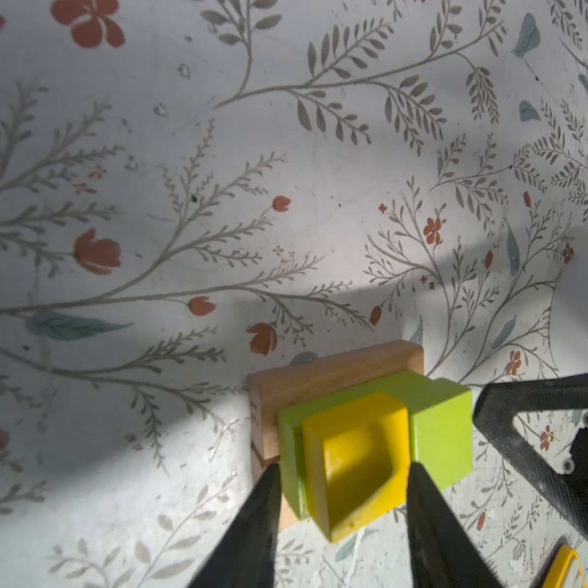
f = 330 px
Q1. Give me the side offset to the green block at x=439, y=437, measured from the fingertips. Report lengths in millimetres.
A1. right by 34 millimetres

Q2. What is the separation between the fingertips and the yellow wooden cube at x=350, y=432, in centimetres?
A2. 1.5 centimetres

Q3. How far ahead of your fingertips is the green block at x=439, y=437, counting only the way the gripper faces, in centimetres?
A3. 1.8 centimetres

